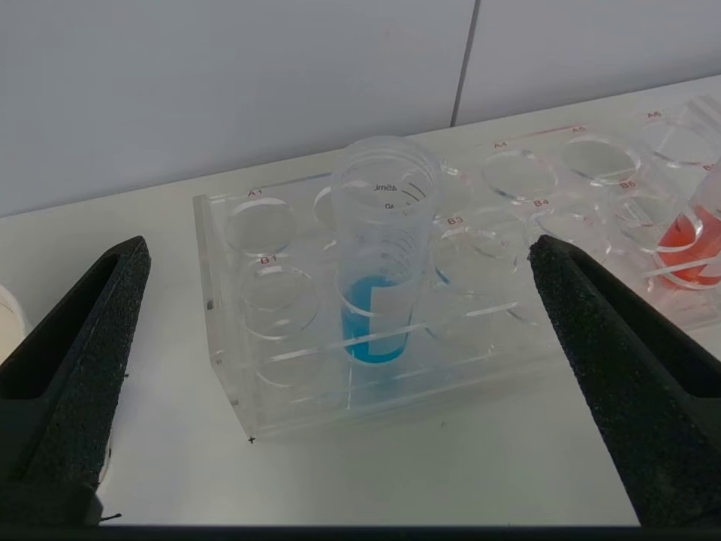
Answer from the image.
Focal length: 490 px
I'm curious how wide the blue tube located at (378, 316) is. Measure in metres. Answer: 0.030
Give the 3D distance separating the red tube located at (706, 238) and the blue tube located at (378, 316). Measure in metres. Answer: 0.140
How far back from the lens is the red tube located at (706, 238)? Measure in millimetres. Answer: 192
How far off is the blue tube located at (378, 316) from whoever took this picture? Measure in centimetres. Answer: 17.2
